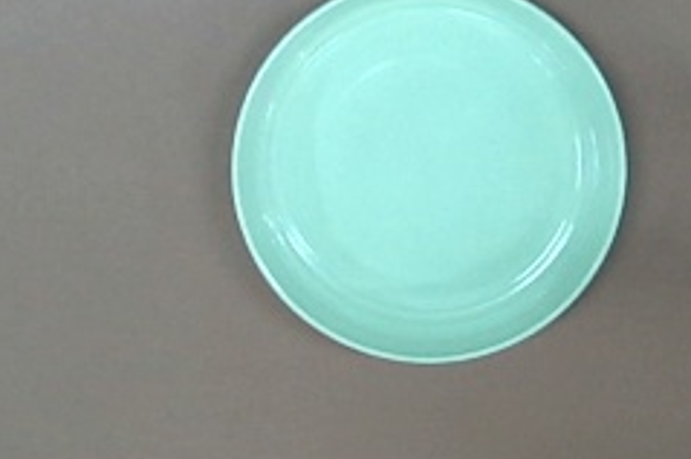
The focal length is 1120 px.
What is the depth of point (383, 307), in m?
0.600
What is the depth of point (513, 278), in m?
0.599
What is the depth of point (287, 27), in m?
0.581
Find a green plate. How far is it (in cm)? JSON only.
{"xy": [426, 148], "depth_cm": 58.8}
